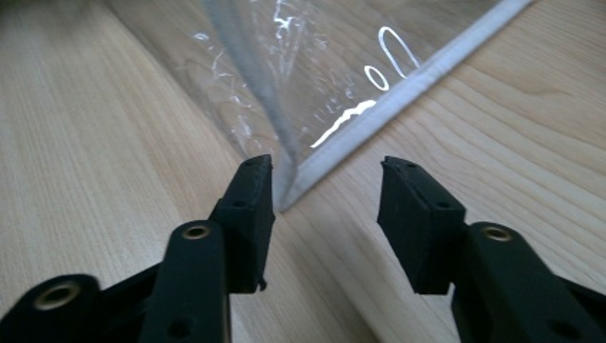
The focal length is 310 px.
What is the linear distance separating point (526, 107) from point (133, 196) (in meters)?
0.187

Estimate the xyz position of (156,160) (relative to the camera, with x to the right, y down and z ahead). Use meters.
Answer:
(-0.071, -0.005, 0.151)

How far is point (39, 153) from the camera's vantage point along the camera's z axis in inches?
6.33

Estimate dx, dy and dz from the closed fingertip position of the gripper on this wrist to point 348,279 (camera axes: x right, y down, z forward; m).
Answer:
(0.008, 0.033, 0.002)

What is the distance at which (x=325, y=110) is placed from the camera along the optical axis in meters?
0.155

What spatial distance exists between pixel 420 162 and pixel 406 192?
60mm

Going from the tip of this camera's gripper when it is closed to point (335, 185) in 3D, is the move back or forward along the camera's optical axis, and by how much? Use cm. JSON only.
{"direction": "forward", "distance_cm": 2.2}

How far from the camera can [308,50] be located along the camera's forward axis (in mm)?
179

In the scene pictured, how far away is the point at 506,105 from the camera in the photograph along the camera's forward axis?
0.479ft

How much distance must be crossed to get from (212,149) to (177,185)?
0.076 feet

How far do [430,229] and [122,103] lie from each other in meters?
0.174

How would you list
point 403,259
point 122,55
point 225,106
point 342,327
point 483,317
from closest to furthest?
point 483,317
point 403,259
point 342,327
point 225,106
point 122,55

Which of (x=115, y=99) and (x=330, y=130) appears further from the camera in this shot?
(x=115, y=99)

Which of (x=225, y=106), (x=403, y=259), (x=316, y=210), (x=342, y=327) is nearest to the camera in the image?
(x=403, y=259)

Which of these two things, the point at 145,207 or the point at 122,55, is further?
the point at 122,55

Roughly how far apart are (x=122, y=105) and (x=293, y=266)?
5.27 inches

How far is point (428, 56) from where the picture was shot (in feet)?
0.550

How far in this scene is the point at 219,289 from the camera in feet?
0.174

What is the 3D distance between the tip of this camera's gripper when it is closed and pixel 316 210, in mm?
19

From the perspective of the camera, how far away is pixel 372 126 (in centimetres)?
14.7

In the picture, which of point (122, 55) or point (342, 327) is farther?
point (122, 55)

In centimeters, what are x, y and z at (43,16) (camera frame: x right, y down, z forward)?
(-19.0, -11.4, 22.7)

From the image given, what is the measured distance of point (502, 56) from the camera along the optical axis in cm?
16.2

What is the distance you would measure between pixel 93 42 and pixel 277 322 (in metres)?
0.214

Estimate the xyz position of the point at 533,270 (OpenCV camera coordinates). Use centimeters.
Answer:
(4.3, 1.9, 5.7)

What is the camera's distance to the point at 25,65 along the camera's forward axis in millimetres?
200

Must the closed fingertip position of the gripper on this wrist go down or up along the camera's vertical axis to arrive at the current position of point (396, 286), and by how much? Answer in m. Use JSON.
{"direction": "down", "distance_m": 0.035}
